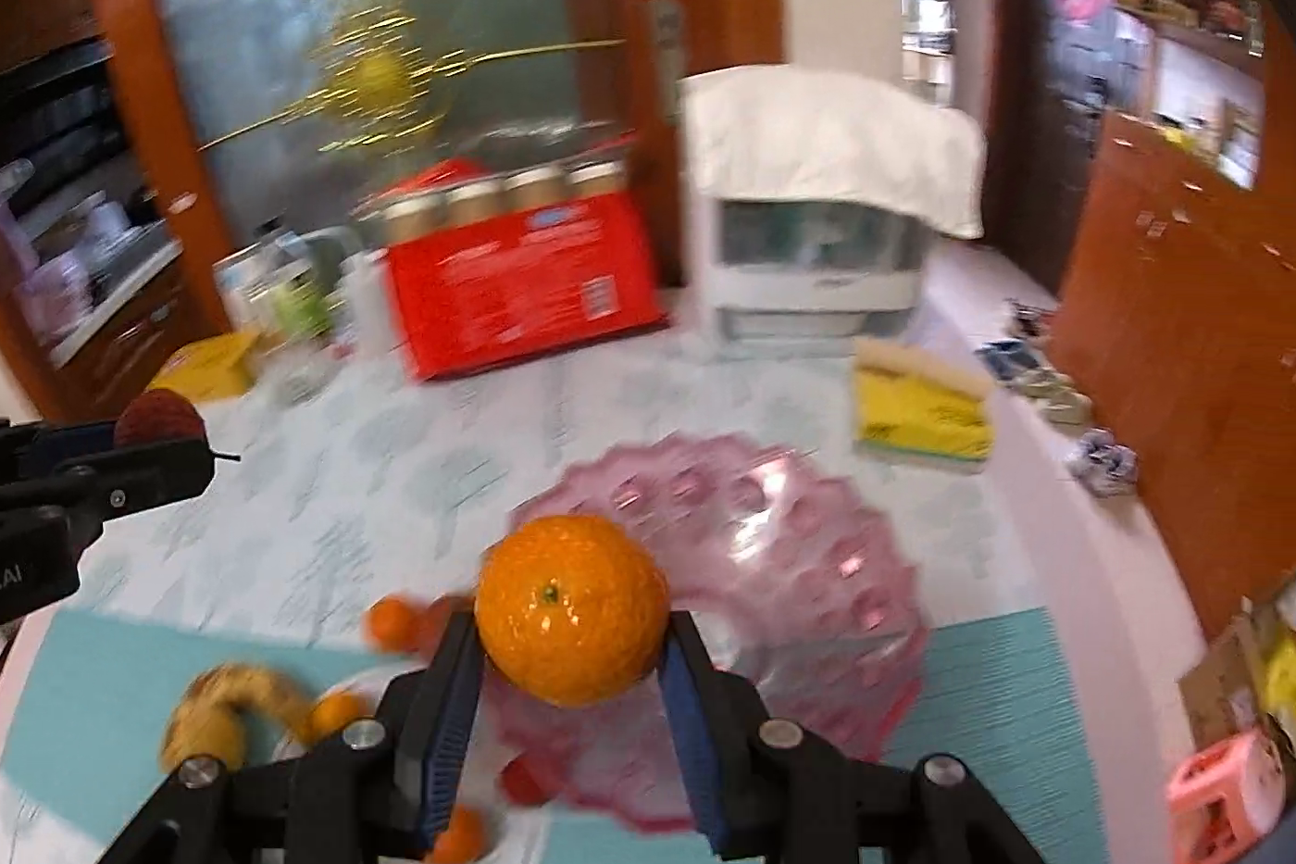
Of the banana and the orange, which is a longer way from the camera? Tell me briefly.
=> The farther one is the banana.
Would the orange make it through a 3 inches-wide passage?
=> Yes.
